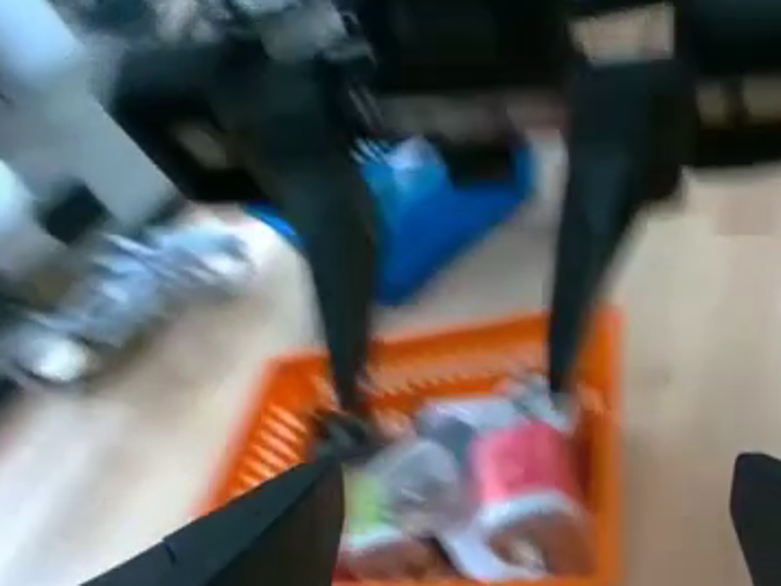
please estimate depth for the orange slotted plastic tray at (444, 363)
About 0.280 meters.
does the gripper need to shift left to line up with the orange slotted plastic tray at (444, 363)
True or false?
True.
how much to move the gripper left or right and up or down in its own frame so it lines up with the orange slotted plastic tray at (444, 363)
Left by 0.024 meters, down by 0.043 meters.
